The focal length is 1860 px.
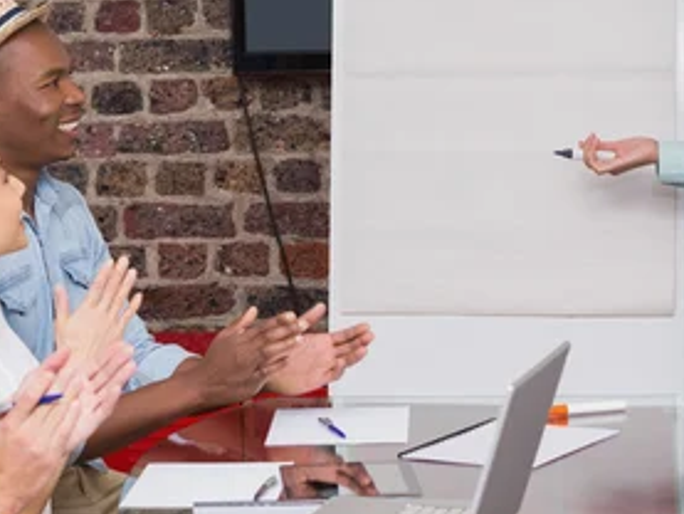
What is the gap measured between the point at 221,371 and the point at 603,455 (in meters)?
0.60

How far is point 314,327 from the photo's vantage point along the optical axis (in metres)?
4.12

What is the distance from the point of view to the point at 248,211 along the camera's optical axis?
4.15m

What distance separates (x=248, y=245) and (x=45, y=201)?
0.95 m

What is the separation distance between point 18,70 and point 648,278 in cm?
130

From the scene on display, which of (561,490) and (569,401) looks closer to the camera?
(561,490)

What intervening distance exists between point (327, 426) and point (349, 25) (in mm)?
1144

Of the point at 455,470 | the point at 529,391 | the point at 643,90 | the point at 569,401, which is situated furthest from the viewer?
the point at 643,90

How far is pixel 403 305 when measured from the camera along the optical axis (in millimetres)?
3736

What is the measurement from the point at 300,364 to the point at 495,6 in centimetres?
104

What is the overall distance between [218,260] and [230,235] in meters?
0.06

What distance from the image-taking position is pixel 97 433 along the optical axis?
2.81m

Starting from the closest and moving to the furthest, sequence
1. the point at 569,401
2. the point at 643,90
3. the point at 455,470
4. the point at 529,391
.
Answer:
the point at 529,391, the point at 455,470, the point at 569,401, the point at 643,90

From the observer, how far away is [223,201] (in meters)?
4.15

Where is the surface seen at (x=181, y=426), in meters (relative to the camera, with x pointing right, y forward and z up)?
(-0.26, 3.03, -0.28)

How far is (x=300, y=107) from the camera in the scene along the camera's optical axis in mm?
4112

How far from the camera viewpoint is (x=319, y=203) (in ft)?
13.6

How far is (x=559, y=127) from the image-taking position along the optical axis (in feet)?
12.1

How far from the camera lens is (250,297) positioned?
418cm

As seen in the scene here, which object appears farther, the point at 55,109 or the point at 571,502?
the point at 55,109

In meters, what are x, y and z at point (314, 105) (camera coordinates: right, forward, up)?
(-0.06, 4.11, 0.34)

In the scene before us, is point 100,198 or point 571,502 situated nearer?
point 571,502

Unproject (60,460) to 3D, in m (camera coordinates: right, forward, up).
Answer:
(-0.32, 2.14, -0.23)
